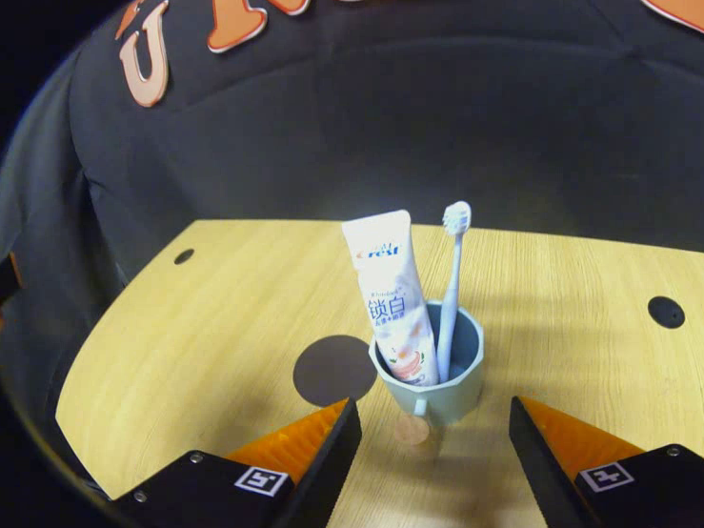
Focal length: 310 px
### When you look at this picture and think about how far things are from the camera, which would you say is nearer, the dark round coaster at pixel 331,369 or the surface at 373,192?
The dark round coaster at pixel 331,369 is nearer.

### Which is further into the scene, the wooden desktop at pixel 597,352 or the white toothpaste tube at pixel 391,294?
It's the wooden desktop.

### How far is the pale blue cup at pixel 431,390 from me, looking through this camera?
16.6 cm.

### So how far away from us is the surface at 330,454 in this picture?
Around 9.7 cm.

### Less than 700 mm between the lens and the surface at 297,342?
Yes.

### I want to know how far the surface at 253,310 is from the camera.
It's 42.6 cm away.

